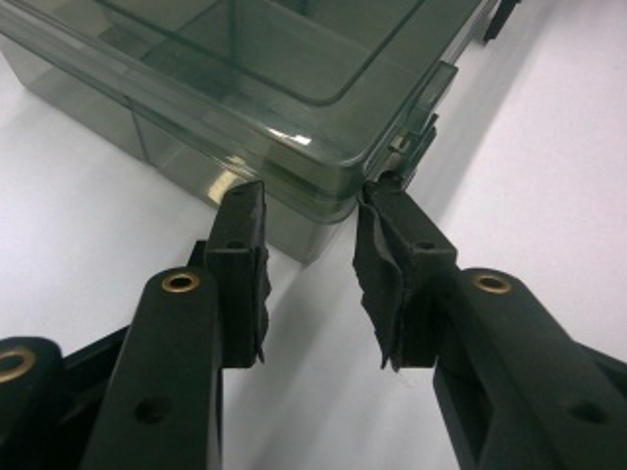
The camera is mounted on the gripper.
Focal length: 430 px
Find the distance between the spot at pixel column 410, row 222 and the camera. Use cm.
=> 8.5 cm
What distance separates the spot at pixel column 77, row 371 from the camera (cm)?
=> 6.5 cm
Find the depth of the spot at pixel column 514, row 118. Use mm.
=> 179 mm
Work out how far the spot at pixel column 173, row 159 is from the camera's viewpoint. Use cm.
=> 12.5 cm
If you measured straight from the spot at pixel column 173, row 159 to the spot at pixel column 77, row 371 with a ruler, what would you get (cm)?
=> 7.5 cm
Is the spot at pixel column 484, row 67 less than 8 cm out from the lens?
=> No
